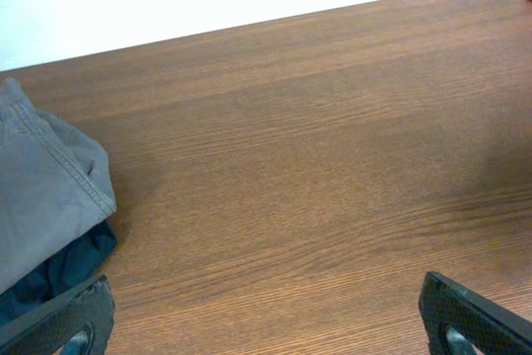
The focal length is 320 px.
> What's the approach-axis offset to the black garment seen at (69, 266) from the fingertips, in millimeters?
~169mm.
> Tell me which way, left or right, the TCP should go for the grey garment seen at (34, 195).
Left.
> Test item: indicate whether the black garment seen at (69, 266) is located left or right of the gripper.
Left.
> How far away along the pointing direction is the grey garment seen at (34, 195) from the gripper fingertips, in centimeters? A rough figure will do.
~19cm.
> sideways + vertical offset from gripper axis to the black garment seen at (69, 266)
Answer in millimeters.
195mm to the left / 142mm down.
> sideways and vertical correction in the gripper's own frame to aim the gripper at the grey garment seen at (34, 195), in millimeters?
220mm to the left / 74mm down.
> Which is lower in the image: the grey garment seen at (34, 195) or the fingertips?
The fingertips.
